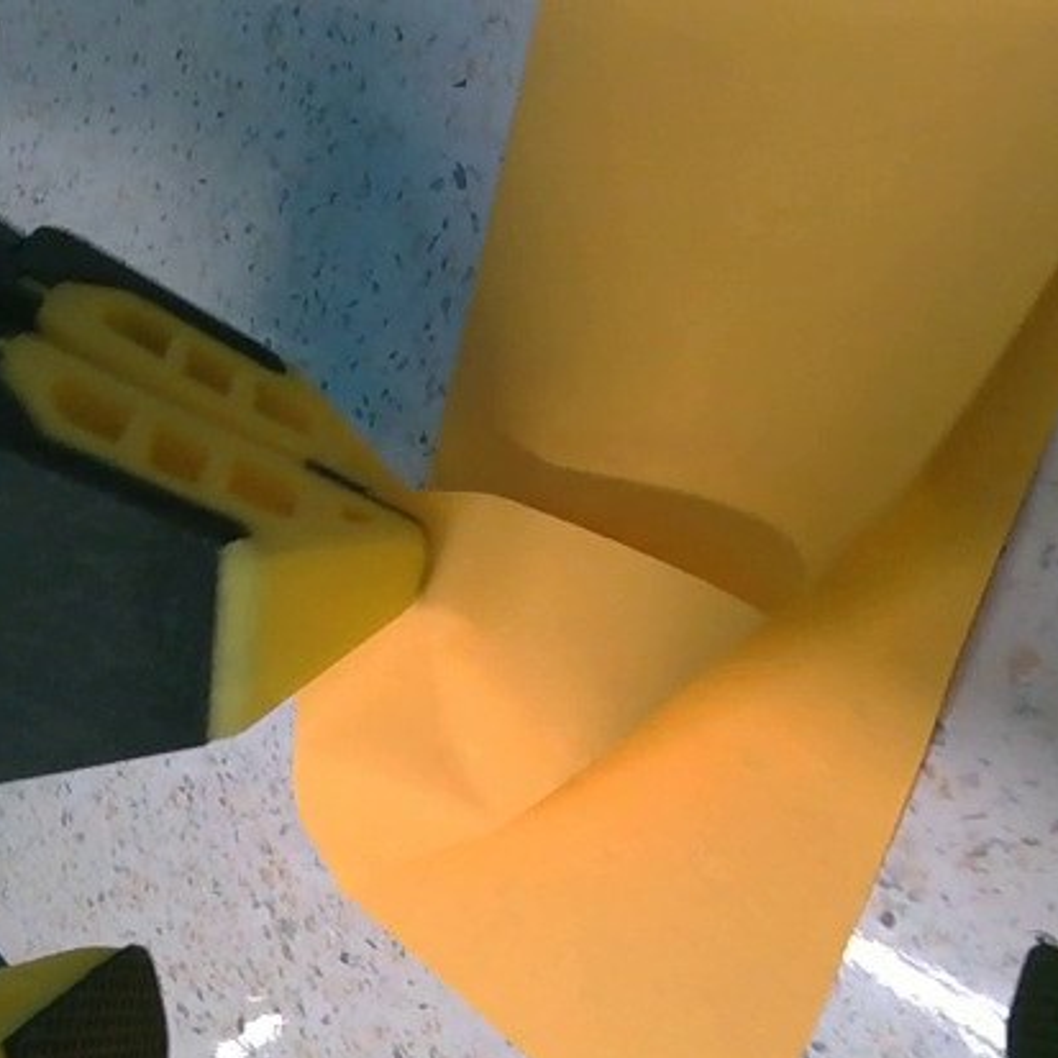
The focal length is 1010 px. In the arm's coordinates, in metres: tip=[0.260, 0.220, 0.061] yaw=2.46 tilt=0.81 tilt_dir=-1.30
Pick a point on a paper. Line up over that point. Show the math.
Paper: at (808, 236)
Where the gripper would land: (844, 874)
Offset right in the picture: about -0.003 m
Offset up in the picture: about 0.085 m
Picture right, in the arm's axes = (cos(yaw), sin(yaw)) = (cos(2.46), sin(2.46)) = (-0.777, 0.630)
Picture up, in the arm's axes = (-sin(yaw), cos(yaw)) = (-0.630, -0.777)
Move = offset right * picture right + offset up * picture up = -0.003 * (-0.777, 0.630) + 0.085 * (-0.630, -0.777) = (-0.051, -0.068) m
Goal = tip + move = (0.260, 0.220) + (-0.051, -0.068) = (0.209, 0.152) m
Distance to move = sqrt((-0.051)^2 + (-0.068)^2) = 0.085 m
Lined up to begin with (within 0.02 m)? 0.085 >= 0.02, so no
